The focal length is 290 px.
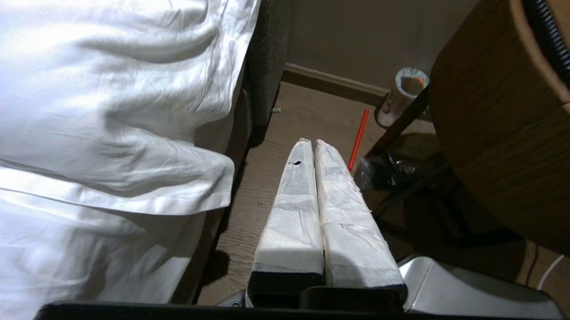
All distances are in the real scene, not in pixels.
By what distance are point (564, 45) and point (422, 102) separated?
1.171ft

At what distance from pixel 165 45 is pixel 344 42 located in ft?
2.072

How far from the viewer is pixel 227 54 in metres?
0.309

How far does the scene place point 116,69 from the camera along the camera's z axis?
203 millimetres

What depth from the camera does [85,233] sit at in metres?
0.217

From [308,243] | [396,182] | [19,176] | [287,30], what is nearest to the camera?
[308,243]

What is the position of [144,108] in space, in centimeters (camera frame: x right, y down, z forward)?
(-10.4, -4.3, 21.5)

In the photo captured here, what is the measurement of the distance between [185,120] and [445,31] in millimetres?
669

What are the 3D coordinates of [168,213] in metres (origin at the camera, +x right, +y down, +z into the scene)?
(-0.101, 0.042, 0.250)

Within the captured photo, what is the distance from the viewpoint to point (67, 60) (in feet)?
0.597

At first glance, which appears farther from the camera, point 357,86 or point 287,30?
point 357,86

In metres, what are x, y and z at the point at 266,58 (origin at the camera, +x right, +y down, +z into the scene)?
(-0.032, -0.191, 0.513)

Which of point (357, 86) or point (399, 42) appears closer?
point (399, 42)

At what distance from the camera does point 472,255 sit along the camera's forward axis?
0.802 m

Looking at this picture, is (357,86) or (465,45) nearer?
(465,45)

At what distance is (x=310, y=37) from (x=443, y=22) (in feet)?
1.053

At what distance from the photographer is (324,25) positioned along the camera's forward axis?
28.65 inches

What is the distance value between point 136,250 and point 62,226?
0.081 metres

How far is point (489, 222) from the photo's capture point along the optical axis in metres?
0.833

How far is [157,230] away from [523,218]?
0.413 meters

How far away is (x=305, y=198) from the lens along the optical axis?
0.310 feet

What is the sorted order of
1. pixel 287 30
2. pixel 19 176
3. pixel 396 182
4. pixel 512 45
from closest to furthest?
1. pixel 19 176
2. pixel 512 45
3. pixel 287 30
4. pixel 396 182

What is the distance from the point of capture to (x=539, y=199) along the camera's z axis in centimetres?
30.0
